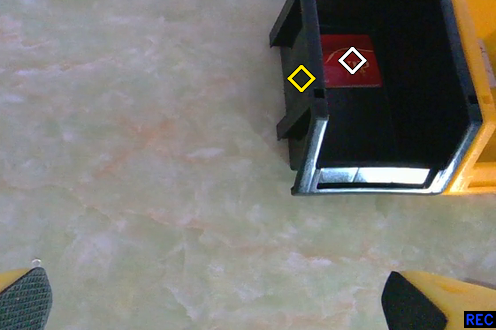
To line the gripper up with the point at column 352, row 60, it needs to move 0.122m right.
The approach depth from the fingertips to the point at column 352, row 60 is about 0.256m.
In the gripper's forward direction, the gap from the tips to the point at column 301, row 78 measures 0.177m.
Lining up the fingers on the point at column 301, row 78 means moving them 0.059m right and 0.001m up.
